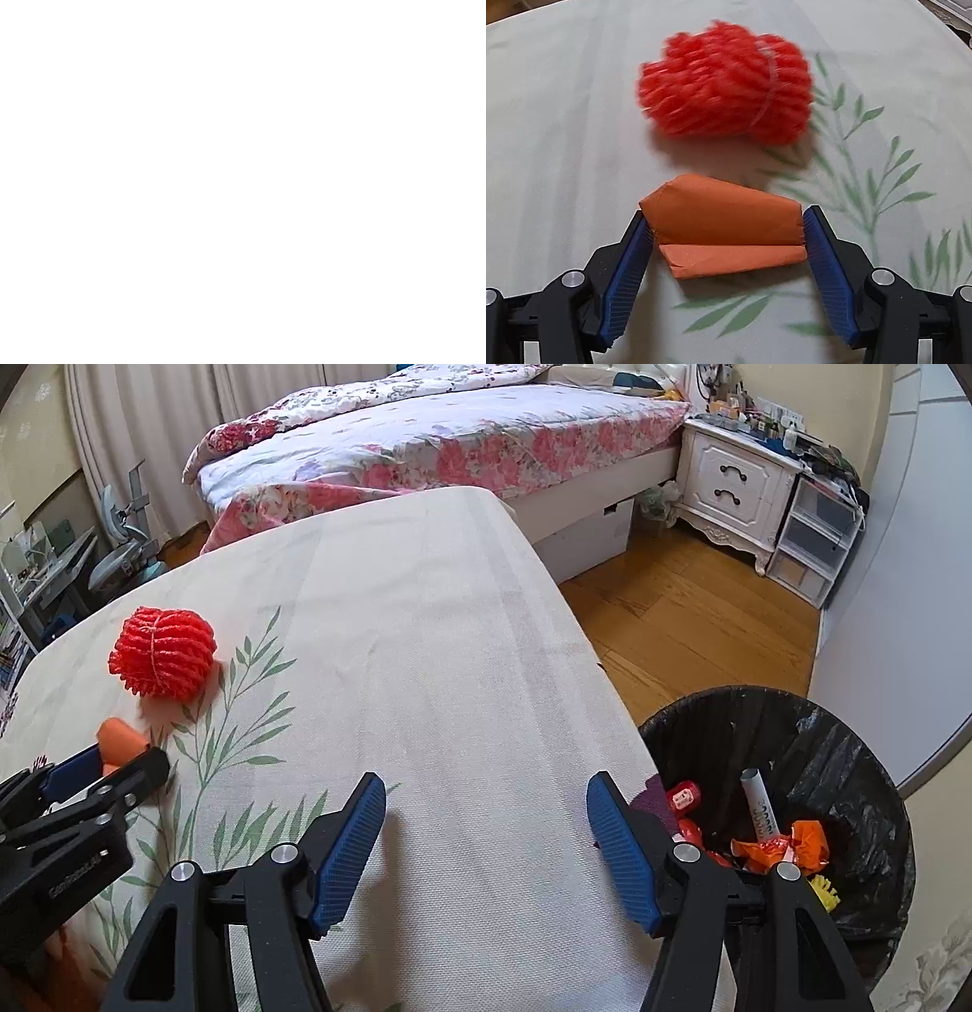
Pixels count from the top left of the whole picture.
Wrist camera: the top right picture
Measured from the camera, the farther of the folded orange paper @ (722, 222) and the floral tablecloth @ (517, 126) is the floral tablecloth.
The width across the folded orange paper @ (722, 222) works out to 3.4 cm.
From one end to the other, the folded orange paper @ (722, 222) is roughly 5.4 cm.
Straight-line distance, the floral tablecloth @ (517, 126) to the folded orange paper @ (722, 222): 14.3 cm.
